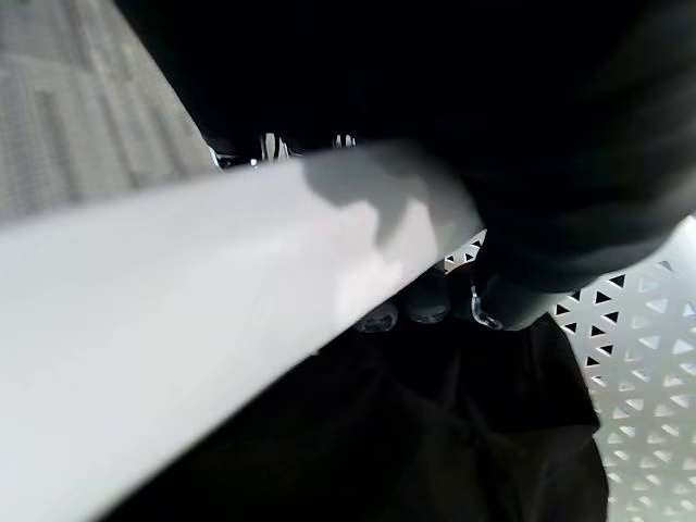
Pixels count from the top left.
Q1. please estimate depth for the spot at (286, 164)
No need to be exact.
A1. That's 0.07 metres.

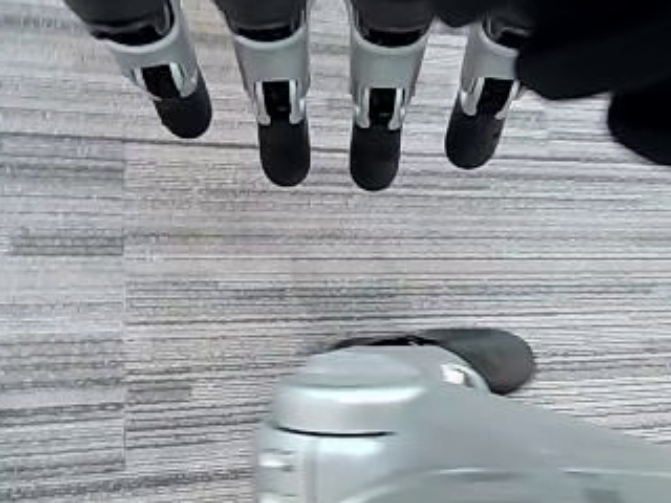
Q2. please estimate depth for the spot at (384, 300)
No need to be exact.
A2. That's 0.59 metres.

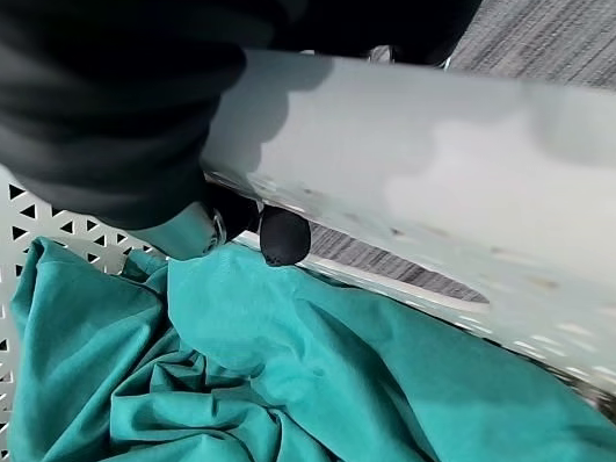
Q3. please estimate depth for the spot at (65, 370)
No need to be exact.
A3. That's 0.15 metres.

